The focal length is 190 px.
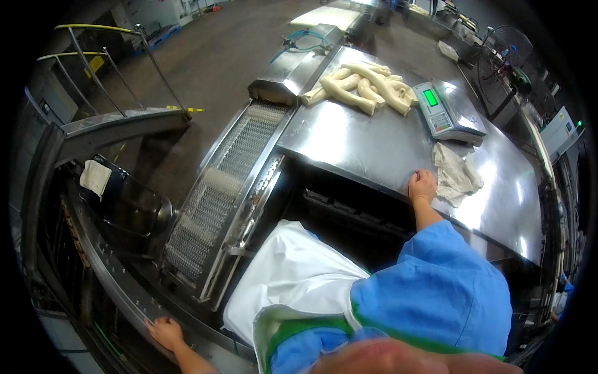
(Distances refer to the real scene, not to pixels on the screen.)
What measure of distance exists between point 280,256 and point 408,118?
707 mm

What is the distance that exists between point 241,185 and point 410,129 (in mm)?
640

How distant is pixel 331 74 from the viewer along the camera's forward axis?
0.66m

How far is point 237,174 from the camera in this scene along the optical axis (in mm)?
571

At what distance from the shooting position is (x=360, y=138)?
0.60m

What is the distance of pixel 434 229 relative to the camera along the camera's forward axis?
29.0 cm

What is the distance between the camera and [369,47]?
183.4cm

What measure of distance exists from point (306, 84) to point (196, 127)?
1.44 metres

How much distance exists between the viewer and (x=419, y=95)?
64.5 cm

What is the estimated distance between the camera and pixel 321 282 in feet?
1.46

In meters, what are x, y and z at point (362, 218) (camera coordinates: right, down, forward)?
(0.249, 0.122, 0.712)

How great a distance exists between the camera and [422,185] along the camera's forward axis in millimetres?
477

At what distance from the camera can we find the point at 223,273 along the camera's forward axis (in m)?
0.55

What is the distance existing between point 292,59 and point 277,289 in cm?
83.2

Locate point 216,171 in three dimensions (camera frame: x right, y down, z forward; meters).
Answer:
(-0.267, -0.052, 0.584)

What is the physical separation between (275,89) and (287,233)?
510mm

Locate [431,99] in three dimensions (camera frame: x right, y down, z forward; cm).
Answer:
(56.5, -37.3, 60.1)

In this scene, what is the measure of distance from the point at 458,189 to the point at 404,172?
0.815ft
